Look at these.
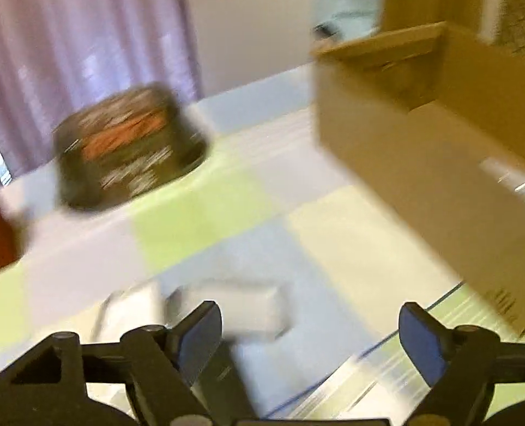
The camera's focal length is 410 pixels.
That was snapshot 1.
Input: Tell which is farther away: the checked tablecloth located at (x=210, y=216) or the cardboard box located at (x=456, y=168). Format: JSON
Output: {"value": "checked tablecloth"}
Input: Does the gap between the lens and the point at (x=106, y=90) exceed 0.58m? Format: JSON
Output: {"value": true}
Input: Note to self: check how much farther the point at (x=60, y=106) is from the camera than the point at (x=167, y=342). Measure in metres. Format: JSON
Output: {"value_m": 1.185}
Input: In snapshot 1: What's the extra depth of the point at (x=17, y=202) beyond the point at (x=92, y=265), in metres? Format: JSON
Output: {"value_m": 0.089}
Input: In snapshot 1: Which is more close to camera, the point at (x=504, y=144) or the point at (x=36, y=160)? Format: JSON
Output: {"value": "point at (x=504, y=144)"}
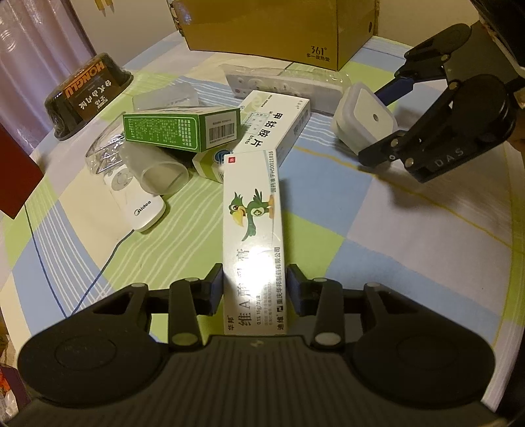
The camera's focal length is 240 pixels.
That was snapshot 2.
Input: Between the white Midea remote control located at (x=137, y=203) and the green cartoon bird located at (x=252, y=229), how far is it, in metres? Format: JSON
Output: {"value_m": 0.132}
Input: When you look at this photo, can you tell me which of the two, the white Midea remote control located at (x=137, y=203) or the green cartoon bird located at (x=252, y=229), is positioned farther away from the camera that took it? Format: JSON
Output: {"value": "white Midea remote control"}
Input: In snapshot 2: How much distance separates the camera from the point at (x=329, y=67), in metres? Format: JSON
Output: {"value_m": 0.305}
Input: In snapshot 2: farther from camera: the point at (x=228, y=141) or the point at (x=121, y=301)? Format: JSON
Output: {"value": "point at (x=228, y=141)"}
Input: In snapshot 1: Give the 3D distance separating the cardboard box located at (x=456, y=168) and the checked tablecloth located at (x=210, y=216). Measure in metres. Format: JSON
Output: {"value_m": 0.254}
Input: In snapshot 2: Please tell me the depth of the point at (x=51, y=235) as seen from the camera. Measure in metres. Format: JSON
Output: {"value_m": 0.236}
